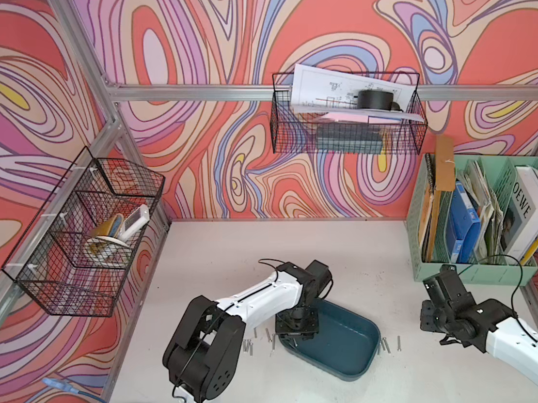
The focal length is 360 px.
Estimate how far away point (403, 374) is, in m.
0.896
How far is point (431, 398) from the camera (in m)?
0.867
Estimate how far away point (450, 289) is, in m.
0.646
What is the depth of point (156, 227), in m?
1.227
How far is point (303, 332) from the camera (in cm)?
81.9
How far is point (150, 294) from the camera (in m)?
1.058
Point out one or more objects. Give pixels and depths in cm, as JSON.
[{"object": "white tube in left basket", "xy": [134, 223], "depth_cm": 75.5}, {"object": "blue binder in organizer", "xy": [464, 237], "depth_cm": 95.5}]
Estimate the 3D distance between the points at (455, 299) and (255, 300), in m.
0.356
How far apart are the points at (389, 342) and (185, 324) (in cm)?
58.6
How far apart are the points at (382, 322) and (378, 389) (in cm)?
18.3
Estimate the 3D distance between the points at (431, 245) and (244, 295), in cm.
57.8
